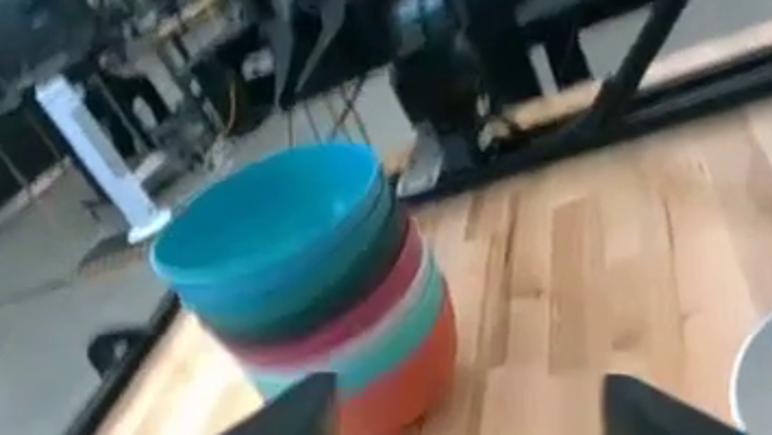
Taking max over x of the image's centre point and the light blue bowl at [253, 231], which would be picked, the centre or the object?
the centre
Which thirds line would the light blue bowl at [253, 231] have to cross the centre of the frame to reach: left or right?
right
